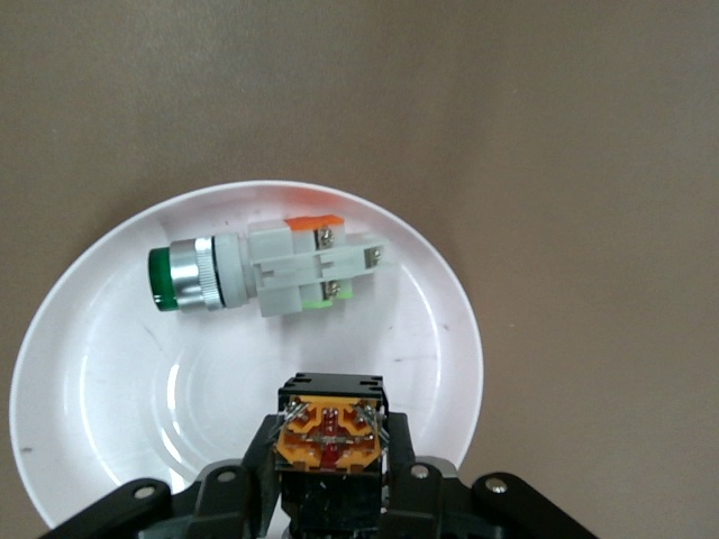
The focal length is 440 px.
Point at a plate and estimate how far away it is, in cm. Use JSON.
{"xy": [128, 392], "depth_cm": 17.7}
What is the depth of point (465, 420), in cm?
20.8
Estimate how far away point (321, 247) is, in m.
0.15
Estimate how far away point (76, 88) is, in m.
0.15
